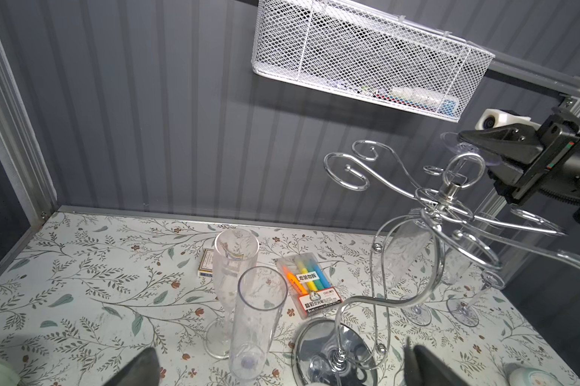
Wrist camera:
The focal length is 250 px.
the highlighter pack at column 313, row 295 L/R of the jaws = right
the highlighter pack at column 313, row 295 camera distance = 20.3 in
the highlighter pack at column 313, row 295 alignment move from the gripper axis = right by 2.7 in, down by 10.9 in
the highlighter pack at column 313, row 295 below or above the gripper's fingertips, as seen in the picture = above
